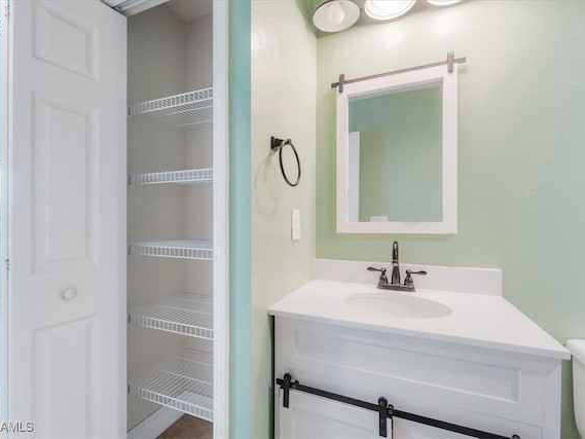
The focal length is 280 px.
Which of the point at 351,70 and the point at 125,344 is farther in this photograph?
the point at 351,70

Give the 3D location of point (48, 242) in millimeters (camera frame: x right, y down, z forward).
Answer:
(-866, 80, 991)

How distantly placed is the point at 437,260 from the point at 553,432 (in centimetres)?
73

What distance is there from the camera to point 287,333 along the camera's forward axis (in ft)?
3.68

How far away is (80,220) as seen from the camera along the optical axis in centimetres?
109

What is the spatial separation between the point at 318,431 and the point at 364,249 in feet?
2.79

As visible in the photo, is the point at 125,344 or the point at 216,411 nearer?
the point at 216,411

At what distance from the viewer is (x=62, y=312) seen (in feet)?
3.39

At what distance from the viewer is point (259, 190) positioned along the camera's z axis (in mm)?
1072

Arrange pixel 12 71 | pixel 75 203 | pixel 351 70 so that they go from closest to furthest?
pixel 12 71 < pixel 75 203 < pixel 351 70

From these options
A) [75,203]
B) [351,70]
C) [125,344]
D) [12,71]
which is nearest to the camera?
[12,71]

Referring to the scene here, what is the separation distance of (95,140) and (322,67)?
1224mm

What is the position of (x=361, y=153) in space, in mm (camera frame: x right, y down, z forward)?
(381, -364, 1550)

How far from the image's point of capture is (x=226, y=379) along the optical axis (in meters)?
1.04

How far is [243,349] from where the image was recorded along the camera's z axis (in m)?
1.03

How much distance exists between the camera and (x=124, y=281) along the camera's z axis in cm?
127

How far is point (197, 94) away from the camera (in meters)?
1.17

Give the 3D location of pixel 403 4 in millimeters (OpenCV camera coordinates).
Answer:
(541, -1048, 1368)

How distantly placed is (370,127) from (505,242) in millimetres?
854

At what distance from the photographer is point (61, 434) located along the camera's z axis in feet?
3.39

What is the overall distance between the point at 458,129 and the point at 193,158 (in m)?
1.47

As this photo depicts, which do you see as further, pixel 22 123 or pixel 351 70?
pixel 351 70

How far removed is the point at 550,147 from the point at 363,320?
113 cm
